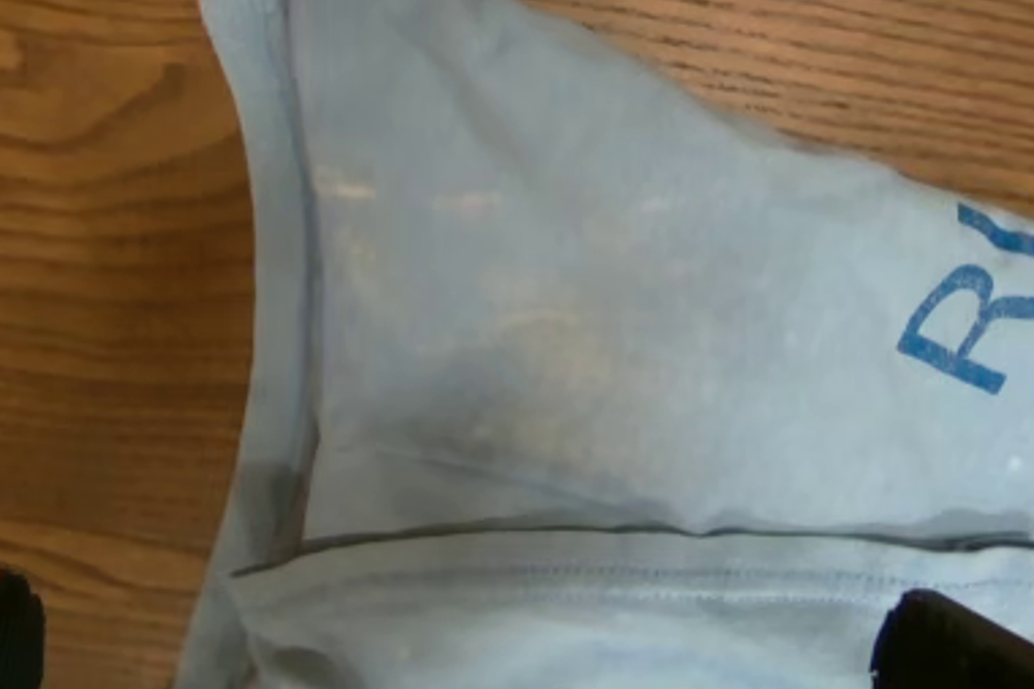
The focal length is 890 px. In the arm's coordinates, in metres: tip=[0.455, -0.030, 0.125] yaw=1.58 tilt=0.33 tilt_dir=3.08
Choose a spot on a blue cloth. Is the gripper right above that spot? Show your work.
Blue cloth: at (684, 377)
Going straight down, the gripper lands at: (451, 377)
Error right in the image ≈ 0.056 m
Error up in the image ≈ 0.002 m
Image right, in the arm's axes = (cos(yaw), sin(yaw)) = (cos(1.58), sin(1.58)) = (-0.009, 1.000)
Image up, in the arm's axes = (-sin(yaw), cos(yaw)) = (-1.000, -0.009)
Move = error right × image right + error up × image up = 0.056 × (-0.009, 1.000) + 0.002 × (-1.000, -0.009) = (-0.003, 0.056) m
Goal = tip + move = (0.455, -0.030) + (-0.003, 0.056) = (0.452, 0.026) m
Length of the move = √((-0.003)² + 0.056²) = 0.056 m
Lined up (within 0.02 m)? 0.056 ≥ 0.02, so no
